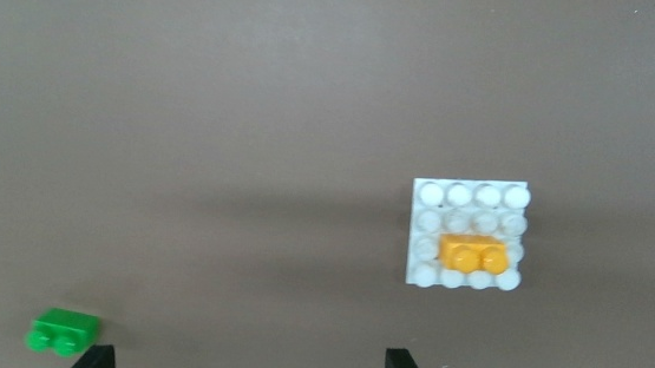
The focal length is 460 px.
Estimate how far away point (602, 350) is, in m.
0.55
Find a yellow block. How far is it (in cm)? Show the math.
Pixel: (464, 253)
Edges: (439, 252), (506, 255)
Size in the image = √((506 - 439)² + (255 - 252)²) = 67 px
Actual size ≈ 6.8 cm
Depth = focal length × actual size / size in the image = 460 × 6.8 / 67 = 46.7 cm
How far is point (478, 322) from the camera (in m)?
0.55
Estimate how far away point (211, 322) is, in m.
0.57
